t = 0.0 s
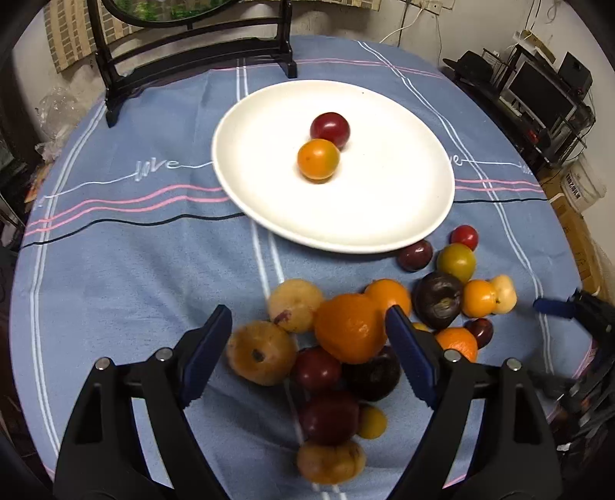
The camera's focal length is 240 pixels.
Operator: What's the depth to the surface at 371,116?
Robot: approx. 10.8 inches
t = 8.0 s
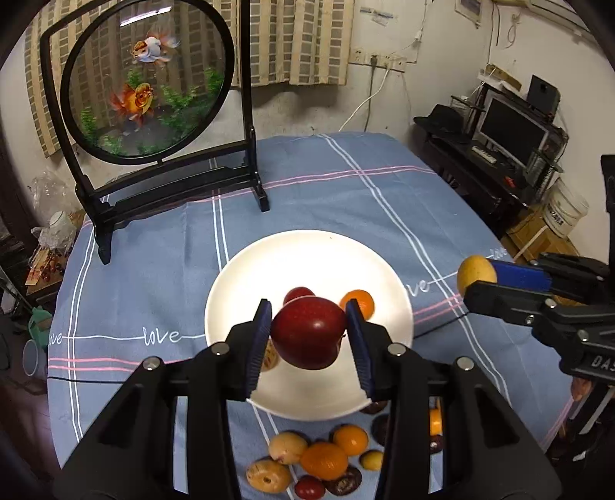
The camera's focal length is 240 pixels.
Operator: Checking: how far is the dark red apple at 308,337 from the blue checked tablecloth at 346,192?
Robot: approx. 15.2 inches
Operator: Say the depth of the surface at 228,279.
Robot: approx. 11.7 inches
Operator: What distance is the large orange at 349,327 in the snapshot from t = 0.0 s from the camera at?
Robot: approx. 5.0 inches
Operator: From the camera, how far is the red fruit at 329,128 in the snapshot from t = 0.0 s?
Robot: approx. 8.4 inches
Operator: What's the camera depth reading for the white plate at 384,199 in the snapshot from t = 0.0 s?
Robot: approx. 8.7 inches
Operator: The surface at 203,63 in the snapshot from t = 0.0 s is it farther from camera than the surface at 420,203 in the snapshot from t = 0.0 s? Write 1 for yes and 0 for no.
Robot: 1
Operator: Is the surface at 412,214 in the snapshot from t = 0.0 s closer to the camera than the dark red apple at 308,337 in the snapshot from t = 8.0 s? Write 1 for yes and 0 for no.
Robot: 0
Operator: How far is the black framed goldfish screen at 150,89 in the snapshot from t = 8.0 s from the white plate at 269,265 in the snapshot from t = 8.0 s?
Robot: approx. 13.3 inches
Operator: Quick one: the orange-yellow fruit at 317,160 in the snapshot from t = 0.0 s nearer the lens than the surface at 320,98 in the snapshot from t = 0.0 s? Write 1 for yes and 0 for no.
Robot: 1
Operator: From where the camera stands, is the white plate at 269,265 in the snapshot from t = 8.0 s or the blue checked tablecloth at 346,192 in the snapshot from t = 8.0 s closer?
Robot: the white plate
